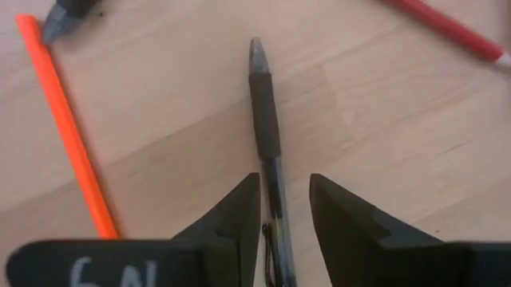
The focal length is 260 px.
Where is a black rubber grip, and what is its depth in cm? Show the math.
Location: (259, 80)
Opposite edges: (259, 74), (270, 157)
Span in the image = sqrt((270 - 259)^2 + (157 - 74)^2) = 84 px
Actual span: about 3.9 cm
Depth = focal length * actual span / span in the image = 260 * 3.9 / 84 = 12.1 cm
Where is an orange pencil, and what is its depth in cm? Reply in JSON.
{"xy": [27, 22], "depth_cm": 11.6}
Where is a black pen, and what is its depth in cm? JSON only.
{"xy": [275, 229], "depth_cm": 12.7}
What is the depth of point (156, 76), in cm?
12.5
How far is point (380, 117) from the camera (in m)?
0.130
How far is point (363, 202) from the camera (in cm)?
7.4
